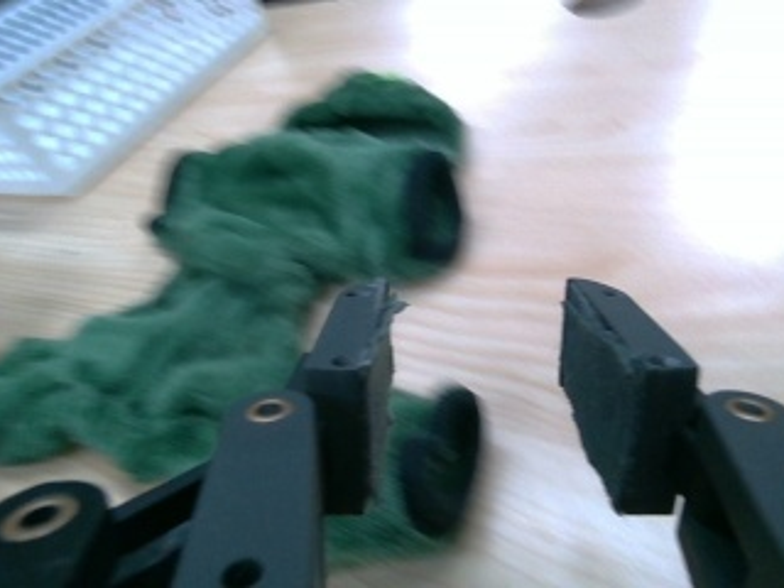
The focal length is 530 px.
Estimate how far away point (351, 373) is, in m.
0.072
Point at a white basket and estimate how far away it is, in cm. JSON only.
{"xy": [55, 77], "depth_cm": 35.1}
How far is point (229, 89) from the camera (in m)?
0.443
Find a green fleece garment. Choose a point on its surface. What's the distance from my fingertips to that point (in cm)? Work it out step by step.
Where the fingertips would meet: at (477, 324), depth ≈ 11.2 cm
Green fleece garment: at (314, 209), depth ≈ 24.4 cm
Ahead = object depth − fingertip depth = 24.4 − 11.2 = 13.2 cm
Right of the fingertips ≈ -6.4 cm
Down from the fingertips ≈ -4.5 cm
Distance = √(ahead² + right² + down²) = √(13.2² + (-6.4)² + (-4.5)²) = 15.3 cm
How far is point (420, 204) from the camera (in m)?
0.226
